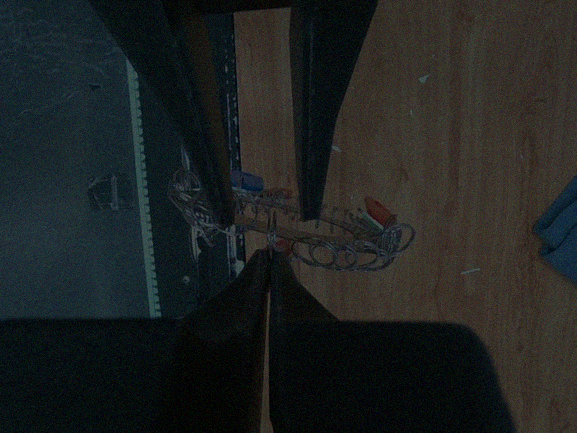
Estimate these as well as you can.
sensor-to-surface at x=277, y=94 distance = 42 centimeters
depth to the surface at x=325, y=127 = 10 centimeters
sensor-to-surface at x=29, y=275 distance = 46 centimeters
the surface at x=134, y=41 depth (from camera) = 8 centimeters
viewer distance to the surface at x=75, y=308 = 46 centimeters
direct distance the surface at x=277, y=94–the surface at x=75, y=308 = 39 centimeters
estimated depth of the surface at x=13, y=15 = 41 centimeters
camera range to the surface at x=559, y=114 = 43 centimeters
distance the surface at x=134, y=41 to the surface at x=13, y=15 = 47 centimeters
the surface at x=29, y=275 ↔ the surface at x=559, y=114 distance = 71 centimeters
